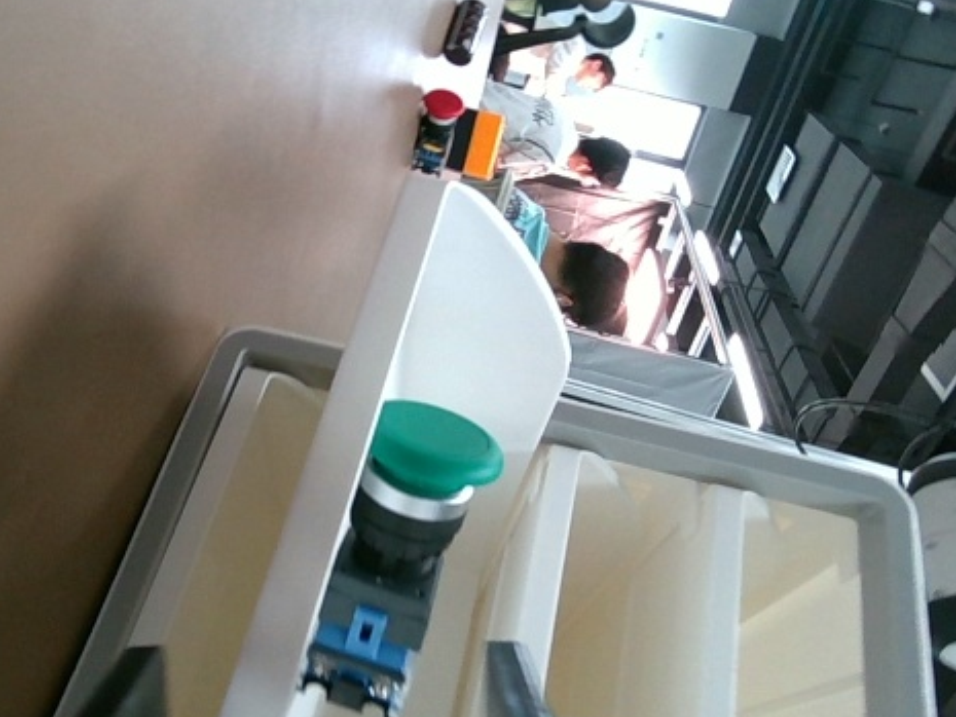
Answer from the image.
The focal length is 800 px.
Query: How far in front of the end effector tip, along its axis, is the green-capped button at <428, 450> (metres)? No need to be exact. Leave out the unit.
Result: 0.04
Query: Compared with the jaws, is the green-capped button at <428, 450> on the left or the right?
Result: right
